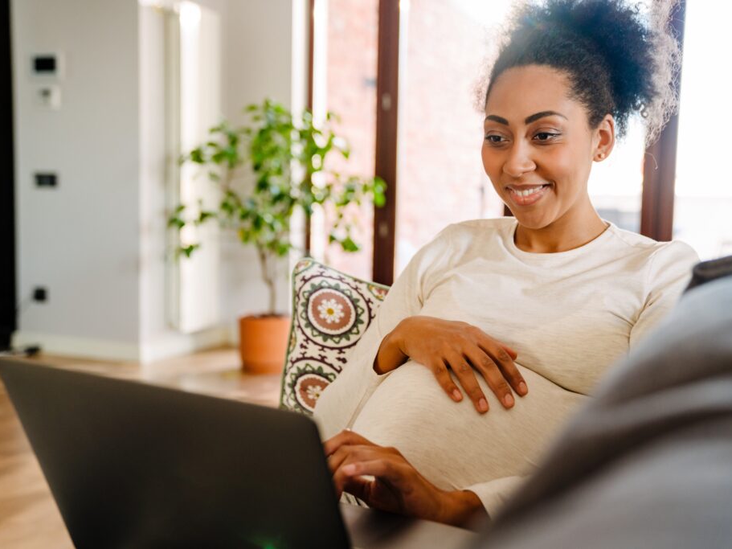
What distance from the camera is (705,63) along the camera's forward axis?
3554mm

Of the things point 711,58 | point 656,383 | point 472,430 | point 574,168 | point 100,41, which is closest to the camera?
point 656,383

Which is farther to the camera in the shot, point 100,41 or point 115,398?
point 100,41

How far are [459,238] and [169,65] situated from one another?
3536mm

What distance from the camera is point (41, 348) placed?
14.7ft

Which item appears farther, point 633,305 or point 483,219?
point 483,219

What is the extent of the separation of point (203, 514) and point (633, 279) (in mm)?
677

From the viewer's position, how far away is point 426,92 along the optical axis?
439 cm

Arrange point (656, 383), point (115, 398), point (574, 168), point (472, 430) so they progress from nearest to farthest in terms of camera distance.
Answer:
point (656, 383) → point (115, 398) → point (472, 430) → point (574, 168)

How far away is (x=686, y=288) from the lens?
1.65ft

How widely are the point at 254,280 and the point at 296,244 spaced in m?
0.36

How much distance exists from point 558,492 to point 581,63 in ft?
3.22

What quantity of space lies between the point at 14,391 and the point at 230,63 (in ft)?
14.0

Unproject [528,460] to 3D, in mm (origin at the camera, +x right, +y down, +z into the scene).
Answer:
(204, 233, 922)

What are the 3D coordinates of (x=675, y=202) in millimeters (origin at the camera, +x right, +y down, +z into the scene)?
(1570, -363, 3706)

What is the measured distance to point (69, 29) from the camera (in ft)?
14.1

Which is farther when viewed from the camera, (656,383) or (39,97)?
(39,97)

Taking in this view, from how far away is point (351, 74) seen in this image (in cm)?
456

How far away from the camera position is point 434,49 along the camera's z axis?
172 inches

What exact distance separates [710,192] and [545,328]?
305 cm

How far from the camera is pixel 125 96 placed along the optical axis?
416cm

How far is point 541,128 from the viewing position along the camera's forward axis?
3.60 feet

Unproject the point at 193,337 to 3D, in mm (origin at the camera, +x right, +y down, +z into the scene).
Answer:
(-1077, 391, 4623)
